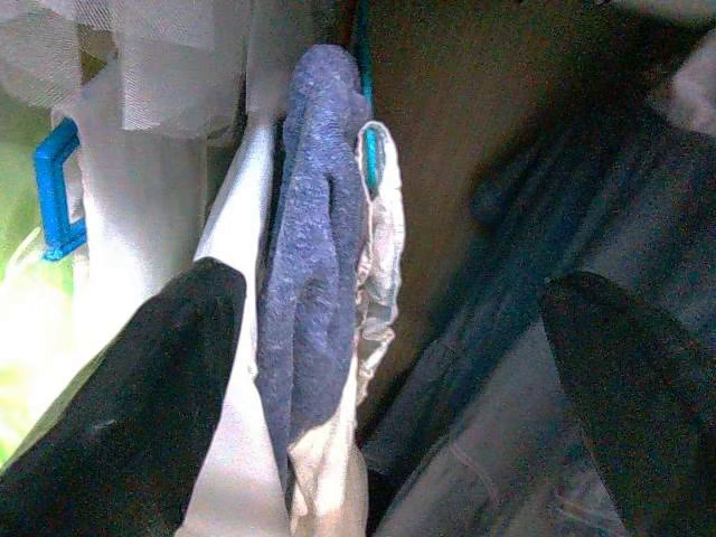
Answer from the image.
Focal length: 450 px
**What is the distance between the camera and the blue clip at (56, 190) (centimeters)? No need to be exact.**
17 cm or so.

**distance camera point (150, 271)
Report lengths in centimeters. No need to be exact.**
The depth is 23 cm.

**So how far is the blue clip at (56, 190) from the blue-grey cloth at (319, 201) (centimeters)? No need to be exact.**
Just about 11 cm.

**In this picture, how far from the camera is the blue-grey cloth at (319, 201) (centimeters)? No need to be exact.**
The camera is 13 cm from the blue-grey cloth at (319, 201).

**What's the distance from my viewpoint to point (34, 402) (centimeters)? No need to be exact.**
20 cm.

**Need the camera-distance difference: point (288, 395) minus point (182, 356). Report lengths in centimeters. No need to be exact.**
by 8 cm

